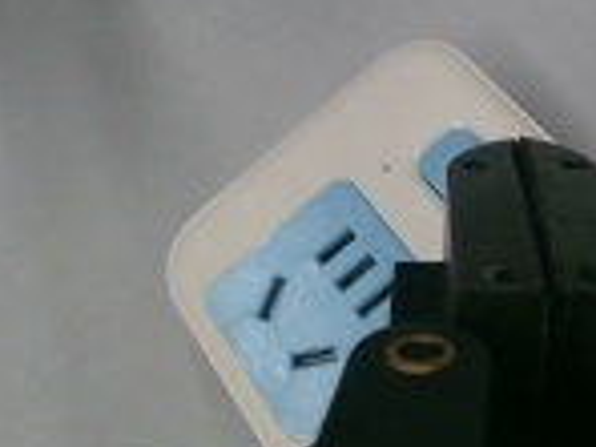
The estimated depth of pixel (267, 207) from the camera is 16.6 centimetres.
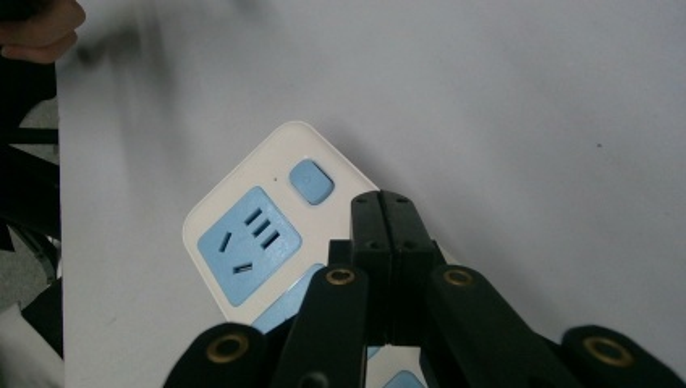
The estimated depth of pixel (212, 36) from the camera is 23.5 centimetres.
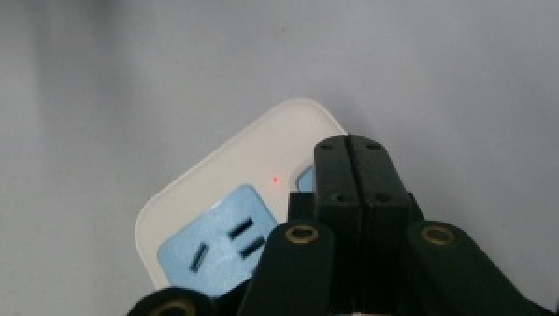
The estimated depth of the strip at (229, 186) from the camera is 12.3 centimetres.
